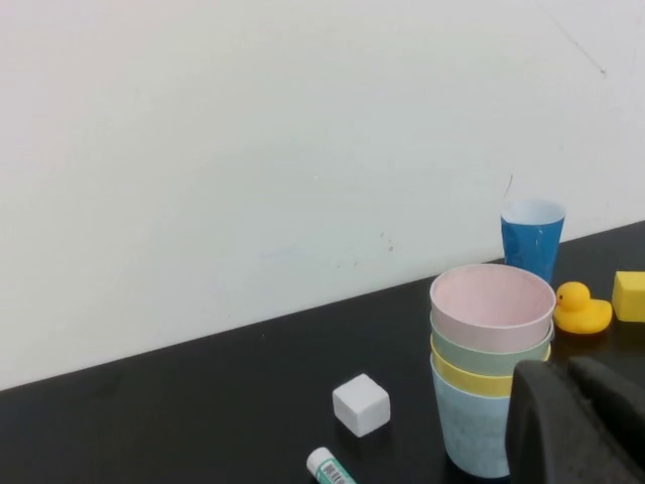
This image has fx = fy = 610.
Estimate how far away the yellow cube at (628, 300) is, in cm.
58.6
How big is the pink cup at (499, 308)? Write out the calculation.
True size ≈ 7.5 cm
Edge pixels: (432, 308), (553, 308)
Size in pixels = 553 - 432 = 121 px
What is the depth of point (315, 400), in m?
0.547
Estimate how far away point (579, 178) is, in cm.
73.6
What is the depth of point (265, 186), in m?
0.606
